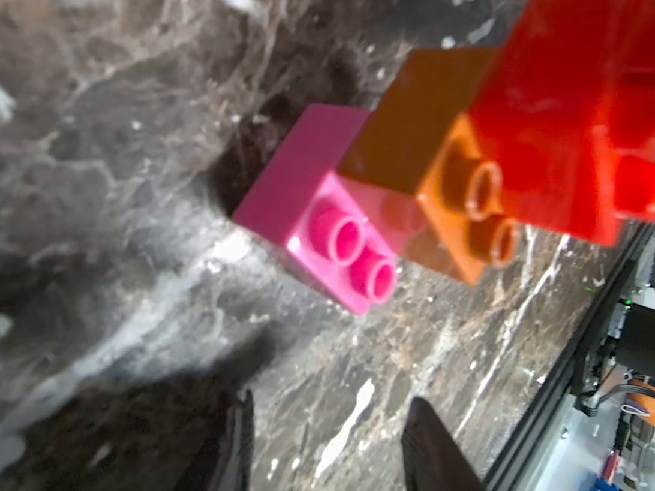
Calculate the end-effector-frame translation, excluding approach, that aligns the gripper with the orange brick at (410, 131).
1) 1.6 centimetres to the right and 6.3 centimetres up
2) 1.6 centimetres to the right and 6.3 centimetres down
1) 1.6 centimetres to the right and 6.3 centimetres up
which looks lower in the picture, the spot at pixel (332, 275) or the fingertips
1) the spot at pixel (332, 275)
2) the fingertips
2) the fingertips
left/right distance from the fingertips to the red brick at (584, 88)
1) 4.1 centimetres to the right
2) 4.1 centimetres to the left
1) 4.1 centimetres to the right
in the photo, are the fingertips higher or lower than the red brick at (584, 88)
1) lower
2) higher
1) lower
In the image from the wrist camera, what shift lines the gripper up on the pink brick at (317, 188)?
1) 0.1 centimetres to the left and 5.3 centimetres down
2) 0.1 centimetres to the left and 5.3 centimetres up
2) 0.1 centimetres to the left and 5.3 centimetres up
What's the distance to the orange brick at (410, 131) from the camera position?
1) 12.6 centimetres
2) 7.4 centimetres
2) 7.4 centimetres
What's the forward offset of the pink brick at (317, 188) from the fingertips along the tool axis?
0.6 centimetres
